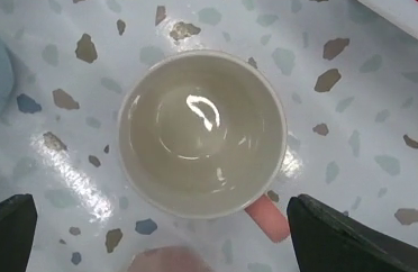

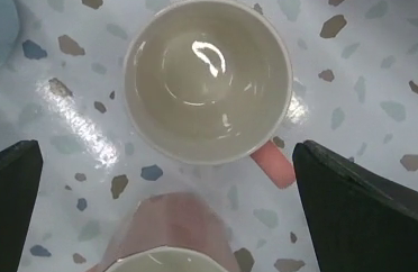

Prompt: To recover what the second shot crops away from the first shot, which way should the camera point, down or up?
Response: Up.

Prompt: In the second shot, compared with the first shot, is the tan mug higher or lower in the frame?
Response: Higher.

